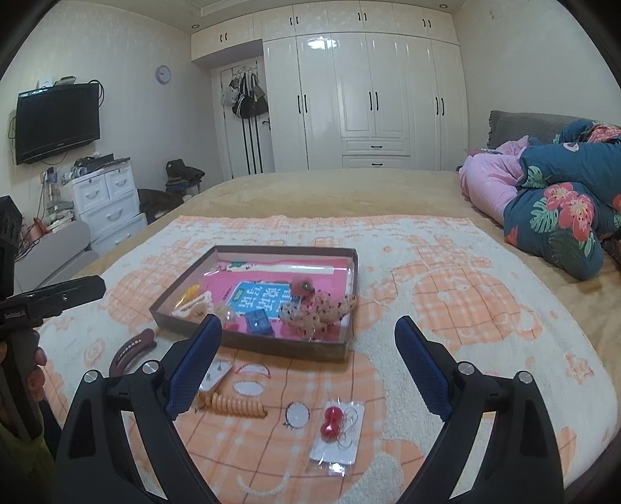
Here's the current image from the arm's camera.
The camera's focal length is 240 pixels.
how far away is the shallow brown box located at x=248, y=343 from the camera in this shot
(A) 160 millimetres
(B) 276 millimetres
(B) 276 millimetres
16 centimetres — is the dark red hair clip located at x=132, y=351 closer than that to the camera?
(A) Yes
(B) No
(B) No
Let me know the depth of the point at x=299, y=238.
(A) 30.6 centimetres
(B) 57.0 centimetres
(B) 57.0 centimetres
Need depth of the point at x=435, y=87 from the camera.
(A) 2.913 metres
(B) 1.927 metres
(B) 1.927 metres
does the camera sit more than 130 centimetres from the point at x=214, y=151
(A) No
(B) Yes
(B) Yes
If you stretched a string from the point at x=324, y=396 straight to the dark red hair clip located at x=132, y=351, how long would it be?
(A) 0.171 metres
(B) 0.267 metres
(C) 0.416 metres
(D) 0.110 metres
(B) 0.267 metres
